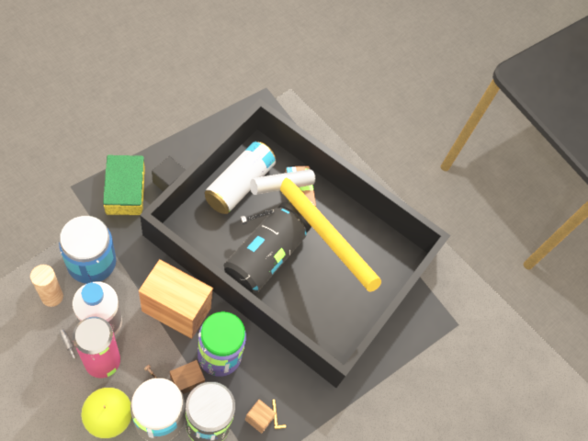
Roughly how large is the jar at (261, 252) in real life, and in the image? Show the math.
True span ≈ 14.9 cm
Edges: (237, 281), (298, 212)
Apparent span = √((298 - 237)² + (281 - 212)²) = 92 px
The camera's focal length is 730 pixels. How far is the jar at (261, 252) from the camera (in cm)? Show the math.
Depth = focal length × true span / apparent span = 730 × 14.9 / 92 = 118.2 cm
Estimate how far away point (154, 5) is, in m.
2.359
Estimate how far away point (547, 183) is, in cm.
225.1
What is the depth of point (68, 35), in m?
2.263
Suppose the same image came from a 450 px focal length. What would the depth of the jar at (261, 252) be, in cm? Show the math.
Depth = focal length × true span / apparent span = 450 × 14.9 / 92 = 72.9 cm
